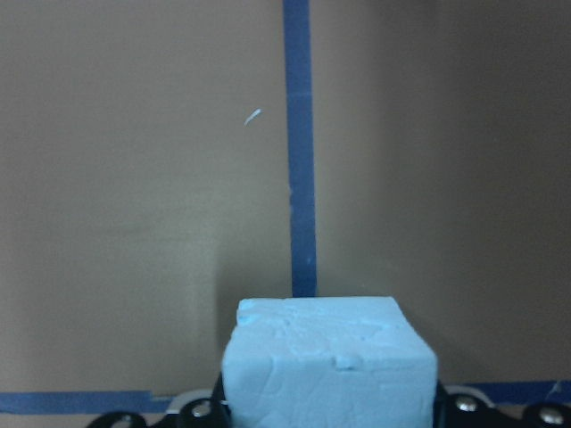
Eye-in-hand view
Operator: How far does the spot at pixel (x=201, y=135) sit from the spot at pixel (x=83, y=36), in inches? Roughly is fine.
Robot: About 2 in
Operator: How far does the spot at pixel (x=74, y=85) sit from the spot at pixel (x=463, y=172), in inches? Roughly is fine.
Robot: About 6 in
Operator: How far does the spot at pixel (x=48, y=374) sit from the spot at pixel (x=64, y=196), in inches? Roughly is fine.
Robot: About 3 in
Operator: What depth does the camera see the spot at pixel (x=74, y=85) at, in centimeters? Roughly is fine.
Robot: About 16 cm
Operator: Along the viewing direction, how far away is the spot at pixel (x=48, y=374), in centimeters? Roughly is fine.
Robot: About 17 cm
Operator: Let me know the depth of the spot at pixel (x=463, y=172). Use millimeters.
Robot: About 160 mm
